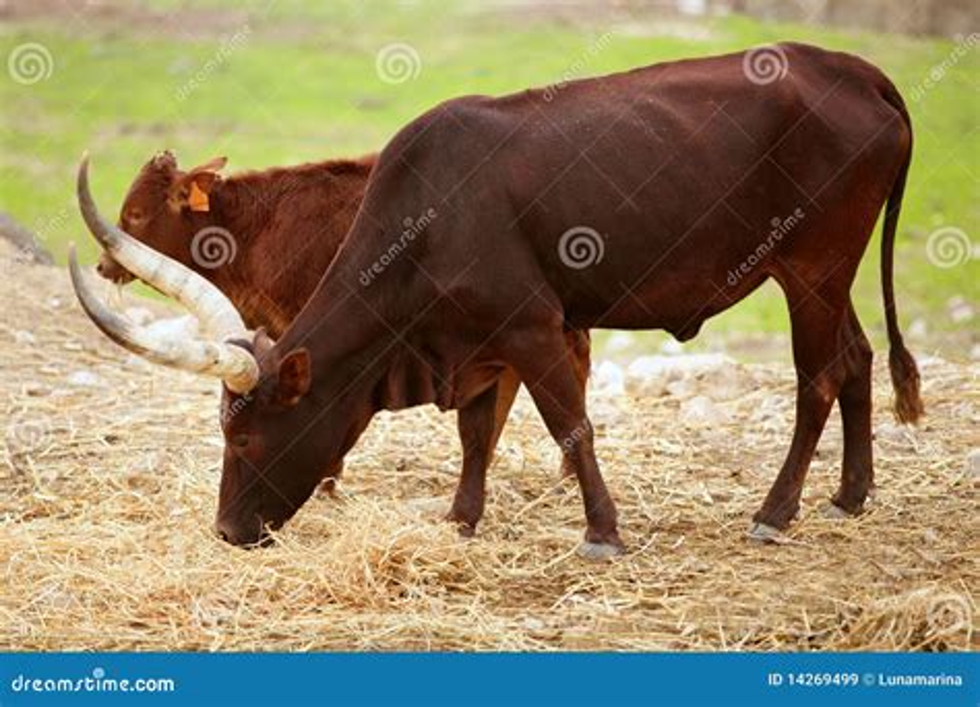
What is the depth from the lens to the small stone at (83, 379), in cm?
1008.6
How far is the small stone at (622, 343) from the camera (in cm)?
1397.7
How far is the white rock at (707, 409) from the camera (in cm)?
954.7
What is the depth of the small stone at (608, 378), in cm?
1049.2
